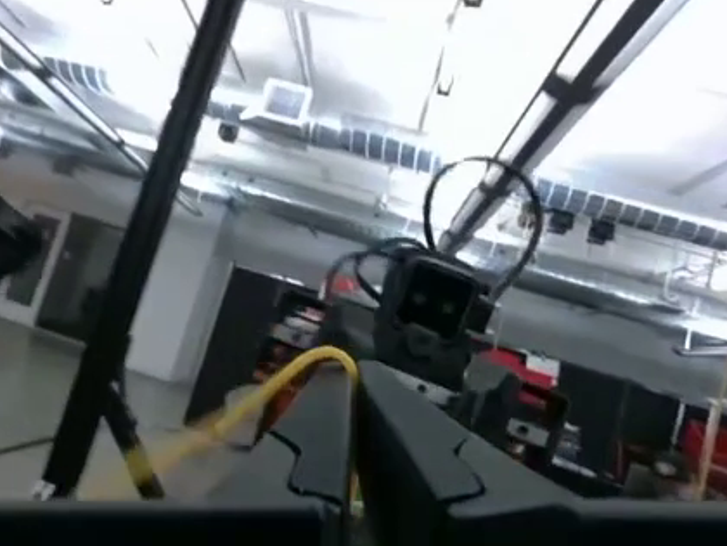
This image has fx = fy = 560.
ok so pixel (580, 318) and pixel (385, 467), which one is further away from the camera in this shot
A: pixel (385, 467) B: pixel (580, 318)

B

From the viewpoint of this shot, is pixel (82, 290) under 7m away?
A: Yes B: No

A

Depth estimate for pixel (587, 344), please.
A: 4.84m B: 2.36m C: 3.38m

A

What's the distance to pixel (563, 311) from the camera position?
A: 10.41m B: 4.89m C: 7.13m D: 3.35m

B

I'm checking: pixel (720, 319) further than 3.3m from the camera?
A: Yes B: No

A

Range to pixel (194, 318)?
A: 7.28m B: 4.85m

B

